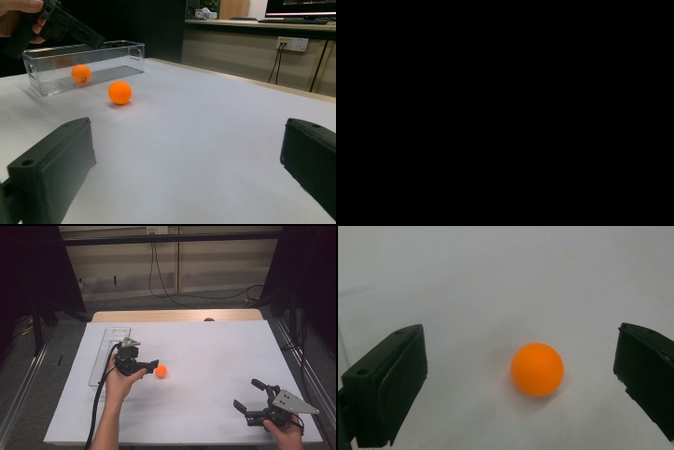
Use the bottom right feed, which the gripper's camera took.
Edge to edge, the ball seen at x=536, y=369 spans 3.9 centimetres.
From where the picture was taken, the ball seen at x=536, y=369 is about 16.5 centimetres away.
